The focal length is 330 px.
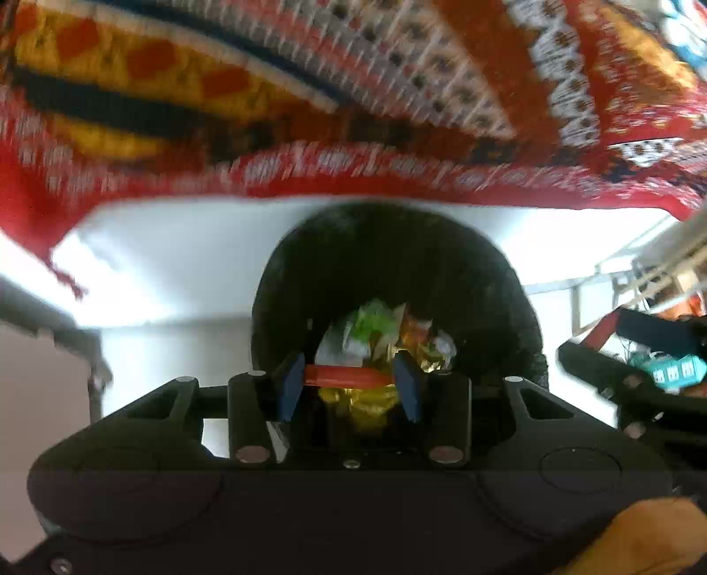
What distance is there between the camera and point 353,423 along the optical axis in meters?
0.381

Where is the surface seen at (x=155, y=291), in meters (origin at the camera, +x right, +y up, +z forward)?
(-0.314, -0.020, 0.462)

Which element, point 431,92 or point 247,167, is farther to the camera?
point 247,167

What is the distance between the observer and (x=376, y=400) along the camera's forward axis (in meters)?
0.390

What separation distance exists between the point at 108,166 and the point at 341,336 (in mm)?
338

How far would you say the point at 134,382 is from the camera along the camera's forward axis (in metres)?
0.581

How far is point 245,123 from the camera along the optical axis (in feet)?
0.572

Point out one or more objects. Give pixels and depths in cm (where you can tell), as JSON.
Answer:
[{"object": "black trash bin", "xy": [397, 274], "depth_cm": 41.3}, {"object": "flat red strip", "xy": [344, 377]}]

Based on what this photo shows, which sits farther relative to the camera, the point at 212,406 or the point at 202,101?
the point at 202,101

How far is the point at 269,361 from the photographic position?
0.282 meters

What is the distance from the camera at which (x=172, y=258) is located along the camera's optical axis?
0.383 meters

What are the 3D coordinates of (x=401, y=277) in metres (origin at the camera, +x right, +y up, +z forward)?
(0.062, 0.001, 0.418)

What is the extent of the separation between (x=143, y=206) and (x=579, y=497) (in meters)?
0.374

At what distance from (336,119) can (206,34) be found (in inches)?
3.87

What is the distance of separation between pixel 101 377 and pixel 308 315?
22.11 inches

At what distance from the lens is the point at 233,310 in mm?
578

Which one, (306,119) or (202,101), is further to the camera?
(306,119)

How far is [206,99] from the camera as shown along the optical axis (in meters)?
0.148
